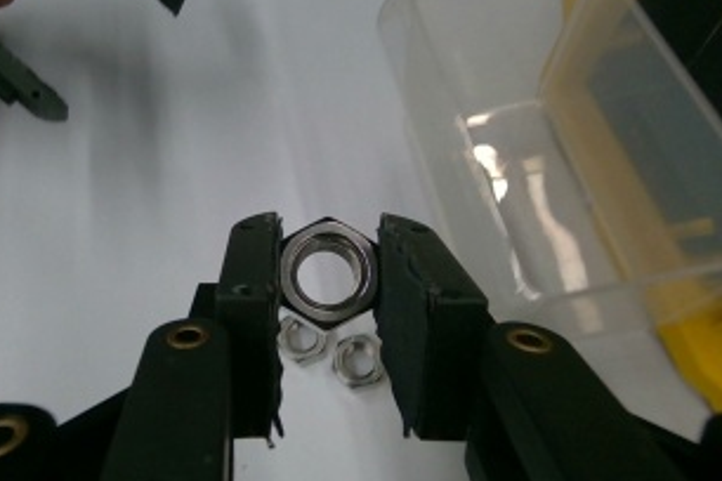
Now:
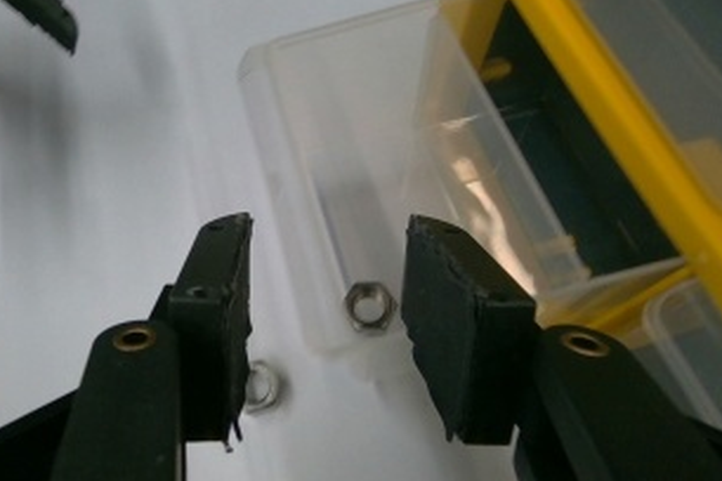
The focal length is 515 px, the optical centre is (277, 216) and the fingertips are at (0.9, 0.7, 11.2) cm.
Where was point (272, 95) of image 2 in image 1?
[414, 48]
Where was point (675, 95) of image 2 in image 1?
out of view
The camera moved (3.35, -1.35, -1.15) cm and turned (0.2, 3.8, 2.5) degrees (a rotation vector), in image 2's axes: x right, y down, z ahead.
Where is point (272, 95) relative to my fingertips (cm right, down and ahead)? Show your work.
Same point in image 1: (414, 48)
Lens distortion: small
With the camera's turn undone = (414, 48) rotated by (-0.2, -3.8, -2.5) degrees = (371, 47)
Shift in x = 371 - 272 = 99 px
Pixels from centre = 371 - 277 = 94 px
Depth = (focal length × move right - pixels from centre × move ahead) / shift = (515 × 3.35 - 94 × (-1.15)) / 99 = (1725.25 - (-108.1)) / 99 = 1833.35 / 99 = 18.5 cm
Right of the camera = (x - centre x) × depth / focal length = (272 - 277) × 18.5 / 515 = -0.2 cm
Down from the camera = (y - centre y) × depth / focal length = (95 - 216) × 18.5 / 515 = -4.3 cm
Offset = (right, down, depth) - fingertips = (-0.2, -4.3, 18.5) - (0.9, 0.7, 11.2) = (-1.1, -5.0, 7.3) cm
Between the fingers? no
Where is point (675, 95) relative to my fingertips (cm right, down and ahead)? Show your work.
Same point in image 1: out of view, so can't triangulate
Depth ≈ 14.3 cm
Right of the camera ≈ 11.2 cm
Down from the camera ≈ -3.4 cm
Offset = (right, down, depth) - fingertips = (11.2, -3.4, 14.3) - (0.9, 0.7, 11.2) = (10.3, -4.1, 3.1) cm
Between the fingers? no
